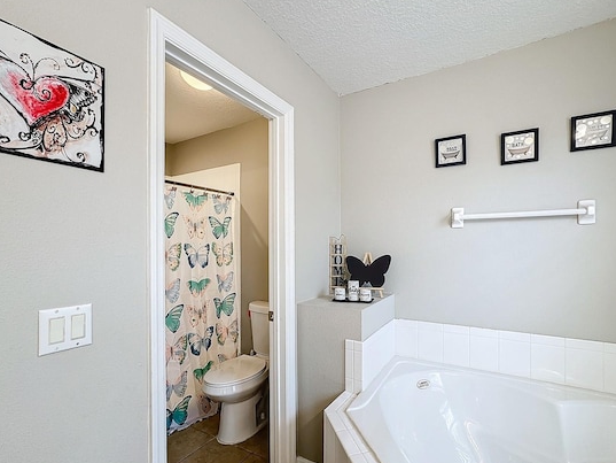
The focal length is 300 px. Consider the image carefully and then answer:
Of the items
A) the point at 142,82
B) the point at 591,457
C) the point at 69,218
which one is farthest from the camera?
the point at 591,457

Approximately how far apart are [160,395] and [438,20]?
2002 mm

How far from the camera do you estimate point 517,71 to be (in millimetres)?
1707

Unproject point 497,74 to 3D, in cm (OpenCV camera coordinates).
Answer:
(110, -90, 176)

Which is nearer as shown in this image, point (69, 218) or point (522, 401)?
point (69, 218)

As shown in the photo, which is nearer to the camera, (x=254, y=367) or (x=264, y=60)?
(x=264, y=60)

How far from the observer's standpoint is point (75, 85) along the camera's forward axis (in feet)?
2.76

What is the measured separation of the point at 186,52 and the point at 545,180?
1821mm

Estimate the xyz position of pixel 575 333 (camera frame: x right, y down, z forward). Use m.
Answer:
(1.39, 0.53, 1.52)

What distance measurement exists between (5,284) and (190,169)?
2.56 m

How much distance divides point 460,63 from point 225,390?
249cm

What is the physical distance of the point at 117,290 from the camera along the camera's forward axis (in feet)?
3.01

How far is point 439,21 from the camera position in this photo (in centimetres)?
151

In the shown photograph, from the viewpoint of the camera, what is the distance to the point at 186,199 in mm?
2319

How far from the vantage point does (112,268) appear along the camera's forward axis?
0.91 metres

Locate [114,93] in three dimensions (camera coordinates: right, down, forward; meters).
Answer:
(-0.57, -0.40, 0.93)

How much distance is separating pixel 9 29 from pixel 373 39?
149 centimetres

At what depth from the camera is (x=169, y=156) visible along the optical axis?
332 cm

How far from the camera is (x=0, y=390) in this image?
2.29 ft

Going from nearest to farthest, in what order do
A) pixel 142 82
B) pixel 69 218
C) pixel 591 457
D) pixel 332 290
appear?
pixel 69 218 → pixel 142 82 → pixel 591 457 → pixel 332 290

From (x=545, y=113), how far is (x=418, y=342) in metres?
1.50

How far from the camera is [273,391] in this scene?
5.50ft

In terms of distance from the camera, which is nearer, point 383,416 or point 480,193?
point 383,416
